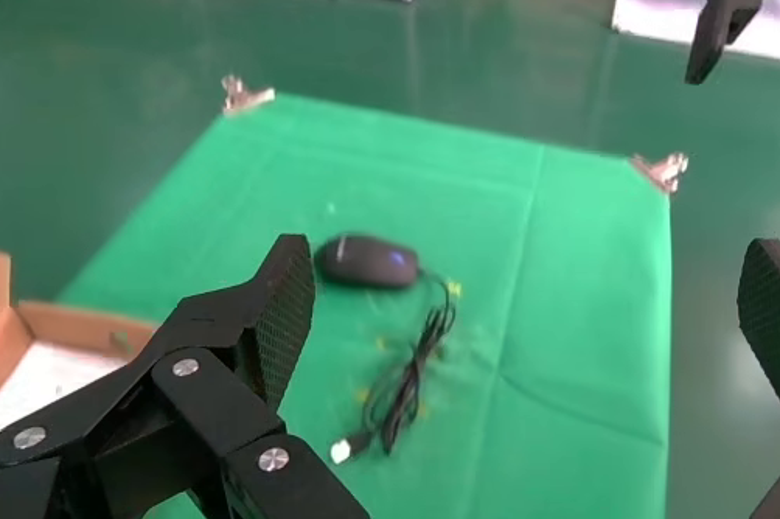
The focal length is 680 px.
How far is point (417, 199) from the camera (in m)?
0.801
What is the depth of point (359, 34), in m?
2.406
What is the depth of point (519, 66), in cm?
232.3
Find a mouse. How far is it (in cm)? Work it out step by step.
Pixel: (362, 261)
Edge pixels: (365, 286), (370, 237)
Size in pixels = √((370 - 365)² + (286 - 237)²) = 49 px
Actual size ≈ 5.2 cm
Distance from the camera = focal length · actual size / size in pixels = 680 · 5.2 / 49 = 72.2 cm
